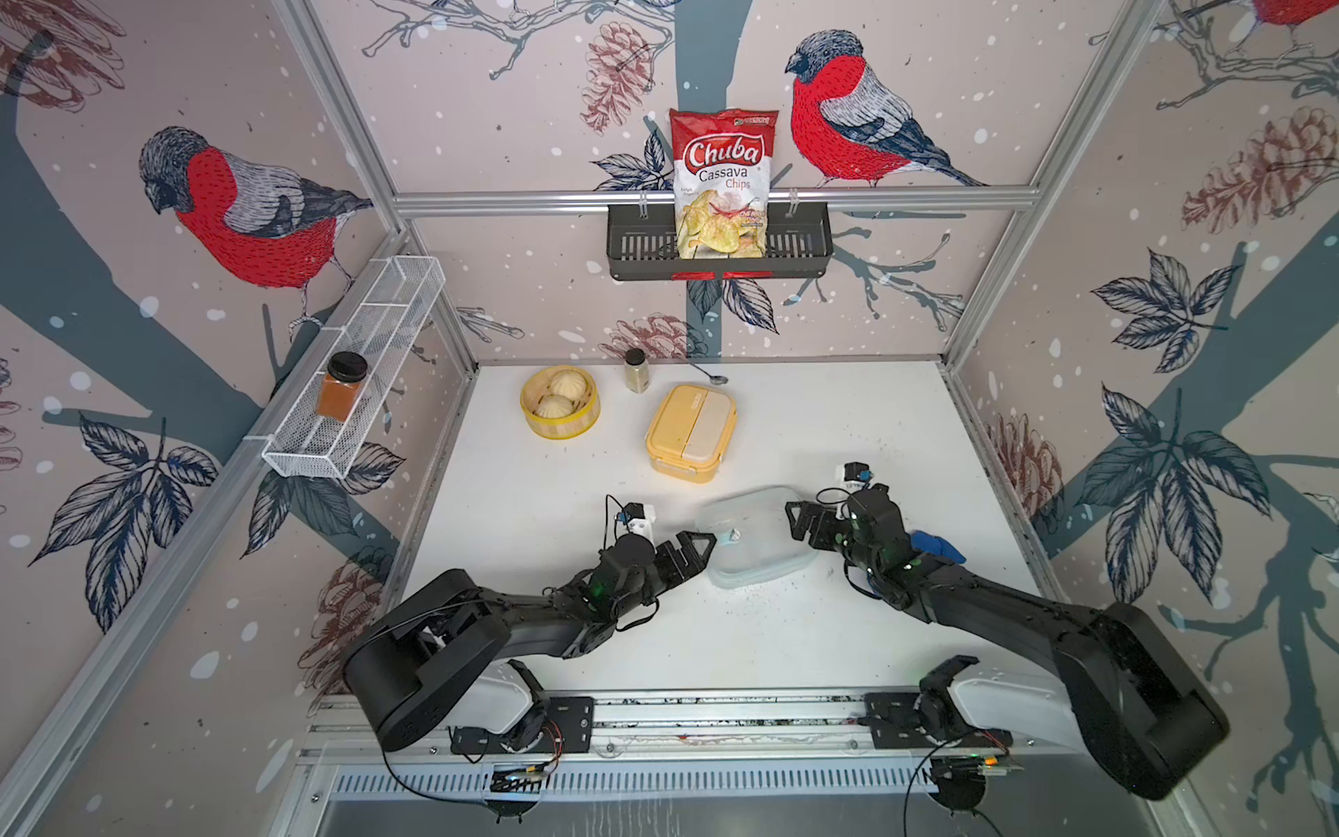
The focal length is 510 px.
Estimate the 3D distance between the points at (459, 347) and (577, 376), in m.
0.32
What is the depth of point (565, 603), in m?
0.63
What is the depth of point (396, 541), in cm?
98.6
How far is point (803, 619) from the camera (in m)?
0.85
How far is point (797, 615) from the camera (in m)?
0.86
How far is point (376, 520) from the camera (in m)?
0.92
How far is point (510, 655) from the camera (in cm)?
52.6
